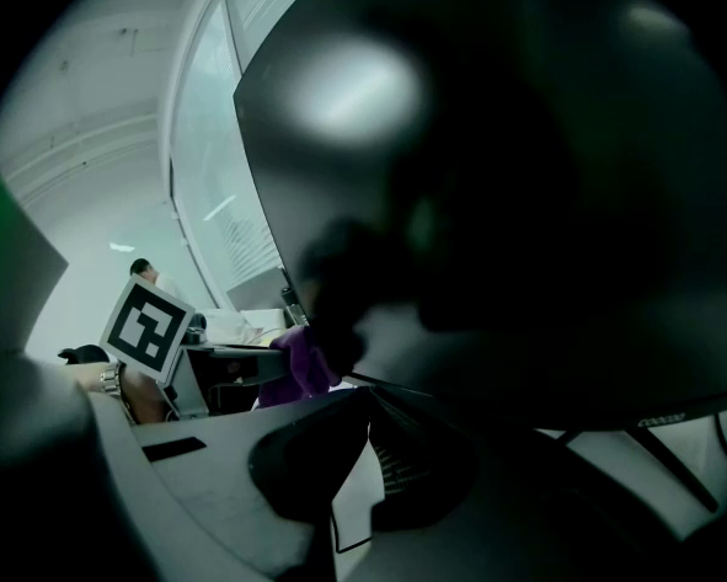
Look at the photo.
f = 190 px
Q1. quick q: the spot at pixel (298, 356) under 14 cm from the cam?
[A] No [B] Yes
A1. [A]

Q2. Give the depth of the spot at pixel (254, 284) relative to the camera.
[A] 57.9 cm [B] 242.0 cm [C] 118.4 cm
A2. [A]

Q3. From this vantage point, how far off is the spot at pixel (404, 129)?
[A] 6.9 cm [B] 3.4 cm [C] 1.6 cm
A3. [A]

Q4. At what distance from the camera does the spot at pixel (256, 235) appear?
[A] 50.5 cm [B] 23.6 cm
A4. [A]

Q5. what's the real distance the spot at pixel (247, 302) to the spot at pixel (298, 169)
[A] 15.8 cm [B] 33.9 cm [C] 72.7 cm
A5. [C]

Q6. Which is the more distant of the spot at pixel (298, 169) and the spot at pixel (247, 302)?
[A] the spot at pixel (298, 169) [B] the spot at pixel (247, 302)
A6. [B]

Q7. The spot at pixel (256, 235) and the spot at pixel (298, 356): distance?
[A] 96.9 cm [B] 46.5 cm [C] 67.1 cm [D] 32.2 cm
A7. [B]

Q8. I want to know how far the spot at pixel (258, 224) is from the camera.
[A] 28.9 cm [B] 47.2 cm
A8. [B]

